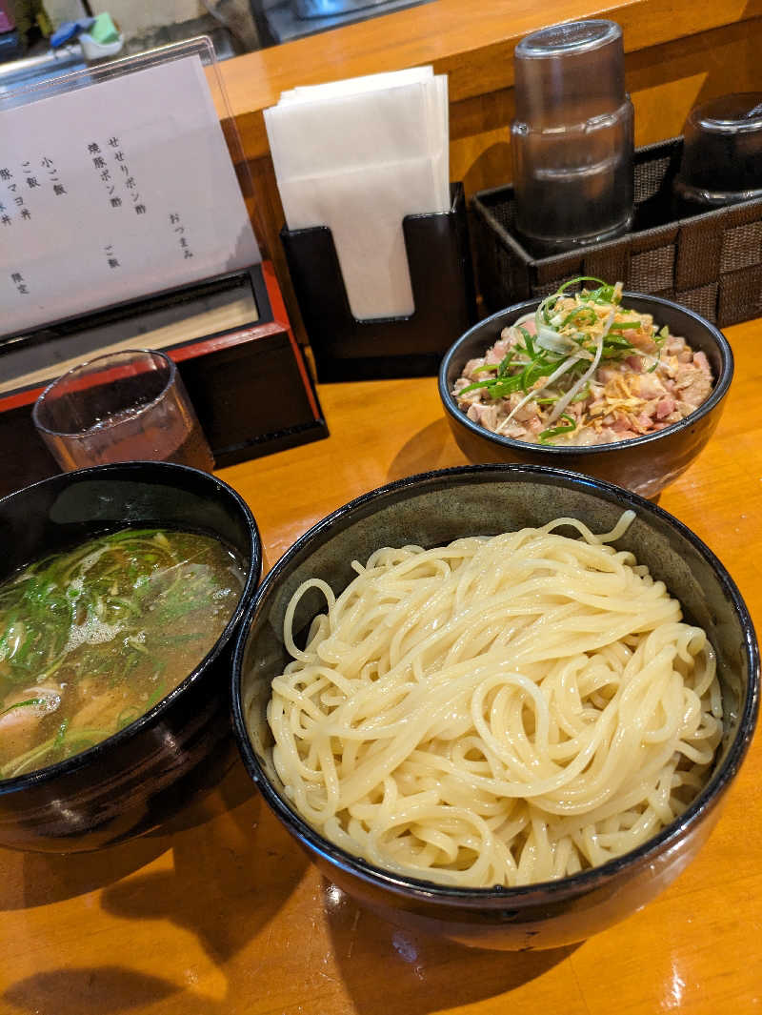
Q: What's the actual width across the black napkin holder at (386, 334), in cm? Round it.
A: 10
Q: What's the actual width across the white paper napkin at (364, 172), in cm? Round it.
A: 9
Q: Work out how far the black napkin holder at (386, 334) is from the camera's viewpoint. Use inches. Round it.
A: 22
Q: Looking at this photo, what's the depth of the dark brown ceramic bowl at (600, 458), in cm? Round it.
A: 40
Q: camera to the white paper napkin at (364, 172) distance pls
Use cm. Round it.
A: 51
